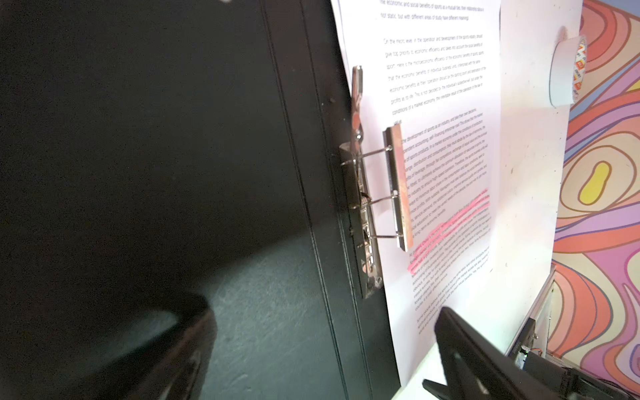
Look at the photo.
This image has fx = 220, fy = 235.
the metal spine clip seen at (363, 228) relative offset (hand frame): 2.9 cm right, 0.6 cm up, 5.9 cm forward
